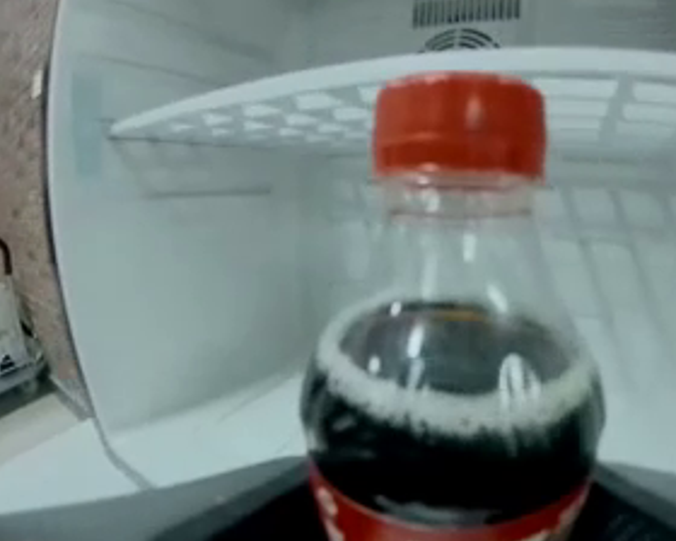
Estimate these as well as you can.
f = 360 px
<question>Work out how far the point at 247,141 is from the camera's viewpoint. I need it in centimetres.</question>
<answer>28.4 cm</answer>
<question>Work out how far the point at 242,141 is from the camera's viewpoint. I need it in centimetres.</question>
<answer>28.8 cm</answer>
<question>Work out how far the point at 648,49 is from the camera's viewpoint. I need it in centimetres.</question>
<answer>16.8 cm</answer>
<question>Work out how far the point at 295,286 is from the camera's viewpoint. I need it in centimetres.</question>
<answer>37.7 cm</answer>
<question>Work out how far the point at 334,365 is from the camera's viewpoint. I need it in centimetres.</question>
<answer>6.3 cm</answer>
